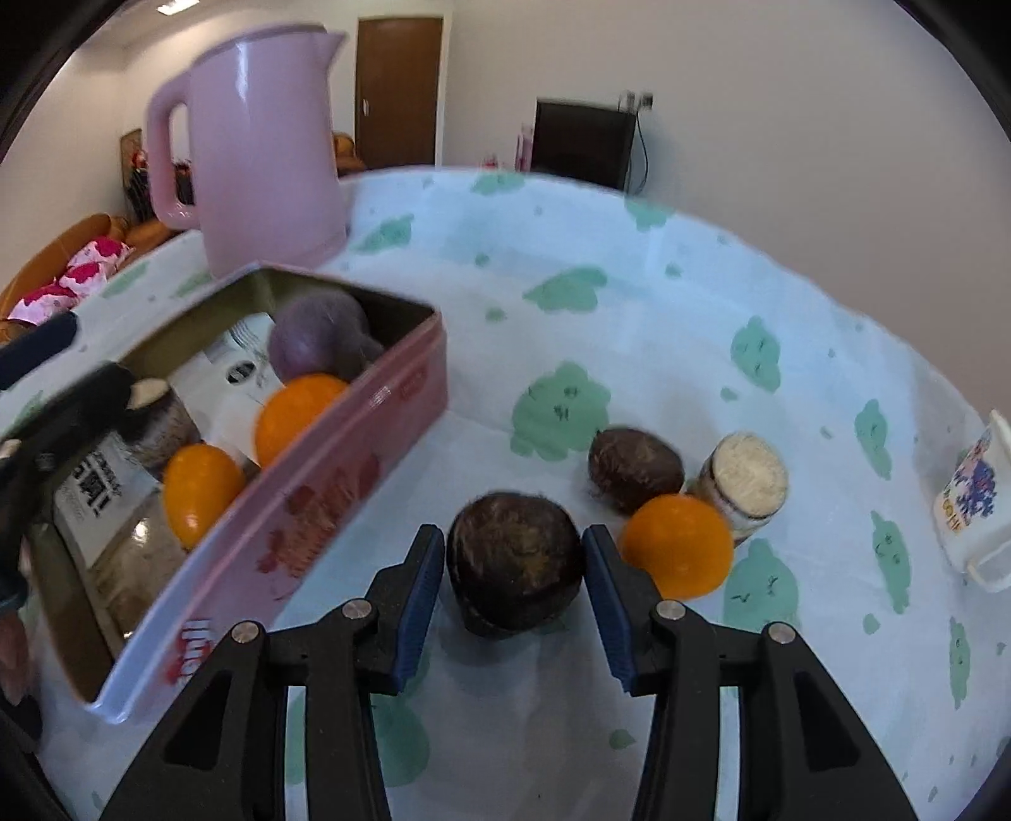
**Question:** How wide is the dark brown round fruit at (514, 551) where the fingers would close on it?
[A] 8 centimetres [B] 4 centimetres
**Answer:** B

**Question:** Straight-line distance, the pink kettle at (268, 197) to the cloth at (553, 280)?
[A] 44 centimetres [B] 23 centimetres
**Answer:** B

